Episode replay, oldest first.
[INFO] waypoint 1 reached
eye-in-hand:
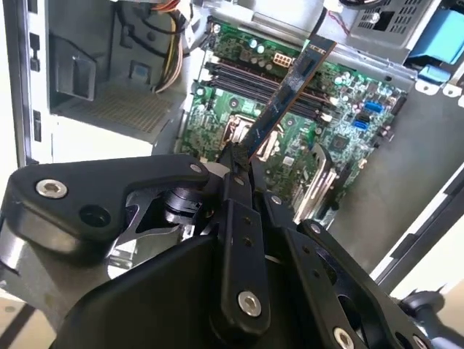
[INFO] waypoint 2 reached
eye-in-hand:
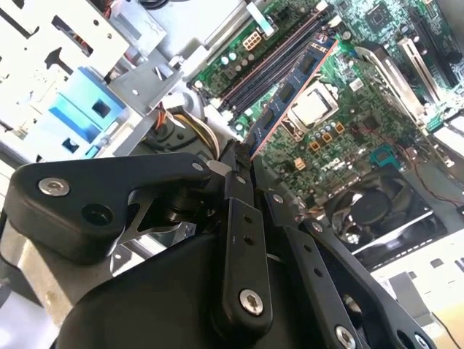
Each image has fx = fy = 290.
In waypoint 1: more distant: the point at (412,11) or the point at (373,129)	point at (373,129)
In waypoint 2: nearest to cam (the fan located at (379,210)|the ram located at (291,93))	ram
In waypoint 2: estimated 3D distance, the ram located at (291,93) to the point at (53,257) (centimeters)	12.4
